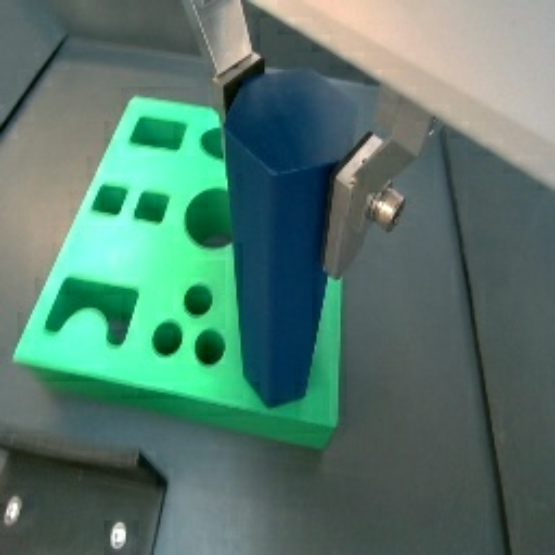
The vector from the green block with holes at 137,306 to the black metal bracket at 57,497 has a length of 11.5 centimetres.
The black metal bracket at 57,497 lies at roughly 23.9 centimetres from the camera.
